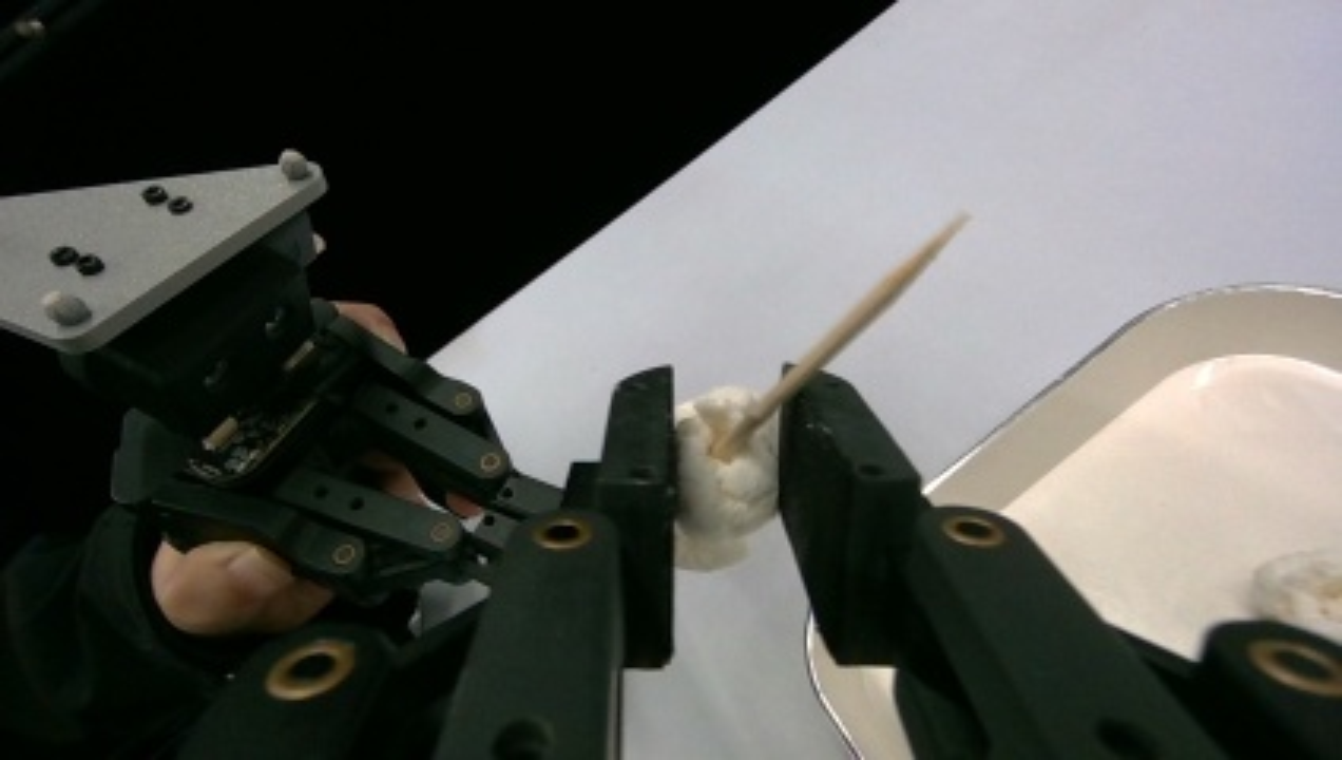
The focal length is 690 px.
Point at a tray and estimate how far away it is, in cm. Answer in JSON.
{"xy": [1163, 467], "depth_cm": 17.1}
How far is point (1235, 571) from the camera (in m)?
0.148
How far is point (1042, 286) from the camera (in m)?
0.236
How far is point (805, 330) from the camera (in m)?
0.286
